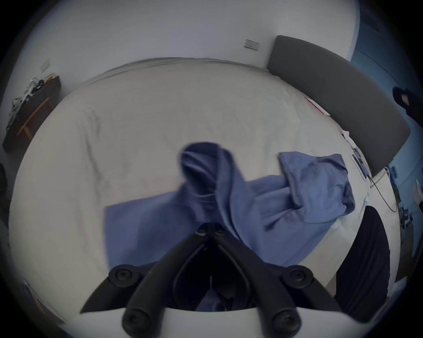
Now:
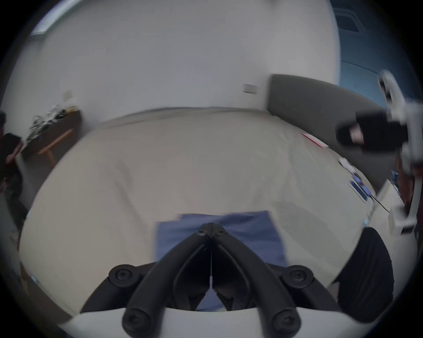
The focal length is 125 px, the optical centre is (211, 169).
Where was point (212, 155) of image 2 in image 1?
[208, 95]
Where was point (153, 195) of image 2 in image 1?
[128, 138]
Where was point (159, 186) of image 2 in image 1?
[137, 127]
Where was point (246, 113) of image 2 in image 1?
[245, 67]
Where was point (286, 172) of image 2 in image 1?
[295, 126]
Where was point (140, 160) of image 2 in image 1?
[118, 104]
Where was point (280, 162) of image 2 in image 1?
[287, 115]
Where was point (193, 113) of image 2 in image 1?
[186, 62]
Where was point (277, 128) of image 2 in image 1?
[279, 86]
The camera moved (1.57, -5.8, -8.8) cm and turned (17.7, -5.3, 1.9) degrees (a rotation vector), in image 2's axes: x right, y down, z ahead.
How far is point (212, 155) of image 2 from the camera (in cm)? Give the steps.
In image 1: (208, 95)
Lens distortion: too large to triangulate
Depth by eye ≈ 49.0 cm
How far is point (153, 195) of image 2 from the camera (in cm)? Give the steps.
In image 1: (128, 138)
Lens distortion: too large to triangulate
Depth by eye ≈ 31.6 cm
